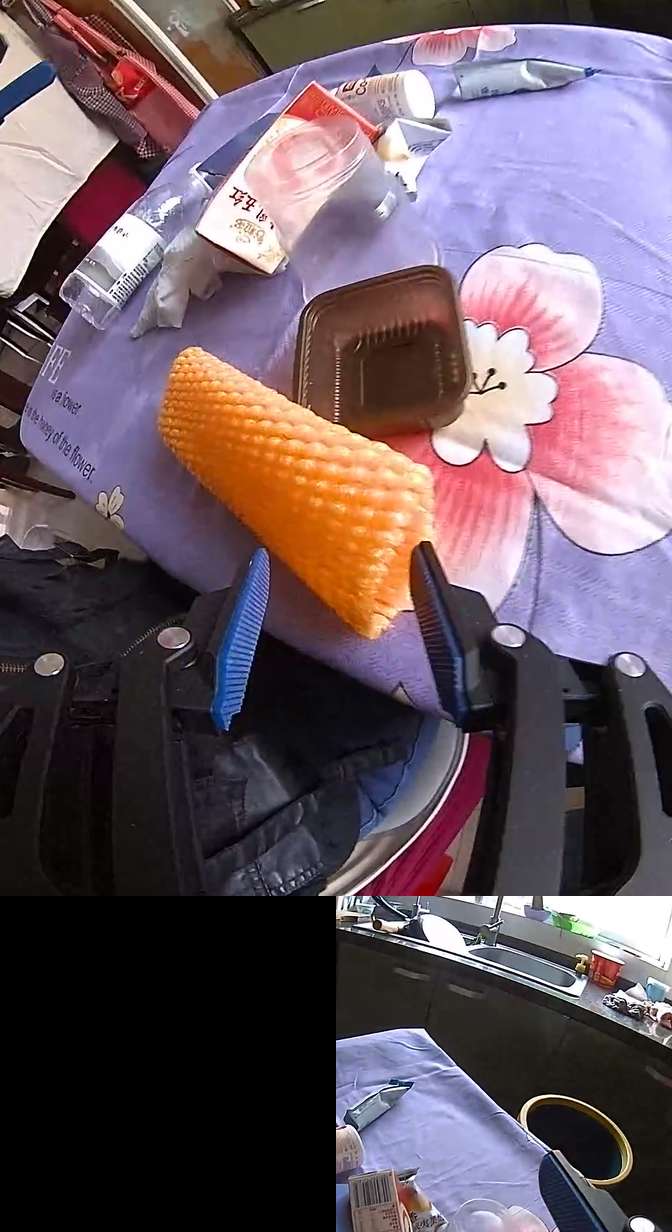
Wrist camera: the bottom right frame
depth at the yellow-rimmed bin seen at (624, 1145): 620 mm
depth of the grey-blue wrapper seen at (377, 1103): 407 mm
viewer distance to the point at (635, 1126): 928 mm
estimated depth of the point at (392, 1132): 397 mm
